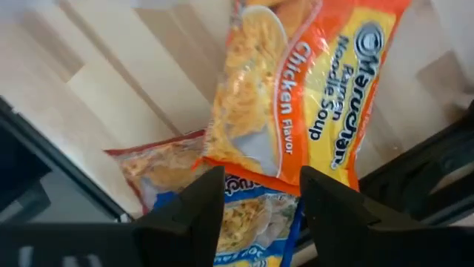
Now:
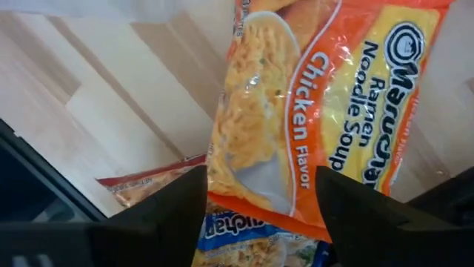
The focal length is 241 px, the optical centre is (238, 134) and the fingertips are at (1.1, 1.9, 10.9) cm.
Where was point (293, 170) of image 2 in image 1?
[280, 139]
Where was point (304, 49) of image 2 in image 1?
[291, 39]
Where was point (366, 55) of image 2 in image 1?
[340, 46]
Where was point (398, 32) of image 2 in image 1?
[364, 29]
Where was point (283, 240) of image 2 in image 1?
[269, 201]
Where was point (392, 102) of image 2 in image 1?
[359, 86]
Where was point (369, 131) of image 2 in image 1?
[340, 108]
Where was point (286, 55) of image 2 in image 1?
[276, 43]
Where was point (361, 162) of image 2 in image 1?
[334, 133]
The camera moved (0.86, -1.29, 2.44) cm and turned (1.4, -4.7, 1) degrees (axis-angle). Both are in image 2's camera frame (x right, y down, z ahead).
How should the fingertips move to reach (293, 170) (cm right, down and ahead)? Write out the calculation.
In image 1: (280, 139)
Lens distortion: small
Corrected for the turn = (280, 139) rotated by (-1.4, 4.7, -1) degrees = (301, 144)
Parallax in y = 144 − 170 = -26 px
Pixels from centre = 144 − 134 = 10 px
Depth = (focal length × move down − pixels from centre × move ahead) ÷ parallax = (241 × (-1.29) − 10 × 2.44) ÷ (-26) = (-310.89 − 24.4) ÷ (-26) = -335.29 ÷ (-26) = 12.9 cm
Right of the camera = (x − centre x) × depth ÷ focal length = (293 − 238) × 12.9 ÷ 241 = 2.9 cm
Down from the camera = (y − centre y) × depth ÷ focal length = (170 − 134) × 12.9 ÷ 241 = 1.9 cm
From the fingertips = (right, down, depth) − fingertips = (2.9, 1.9, 12.9) − (1.1, 1.9, 10.9) = (1.8, 0.0, 2.0) cm
Is that point where the fingertips would close? no
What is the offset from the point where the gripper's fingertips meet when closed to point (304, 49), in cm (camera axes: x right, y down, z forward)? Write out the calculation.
In image 1: (291, 39)
Lens distortion: small
Corrected for the turn = (291, 39) rotated by (-1.4, 4.7, -1) degrees = (310, 43)
Parallax in x = 310 − 304 = 6 px, too small to triangulate
Estimated depth ≈ 11.5 cm
Right of the camera = (x − centre x) × depth ÷ focal length = (304 − 238) × 11.5 ÷ 241 = 3.1 cm
Down from the camera = (y − centre y) × depth ÷ focal length = (49 − 134) × 11.5 ÷ 241 = -4.1 cm
From the fingertips = (right, down, depth) − fingertips = (3.1, -4.1, 11.5) − (1.1, 1.9, 10.9) = (2.0, -6.0, 0.6) cm
Is that point where the fingertips would close? no
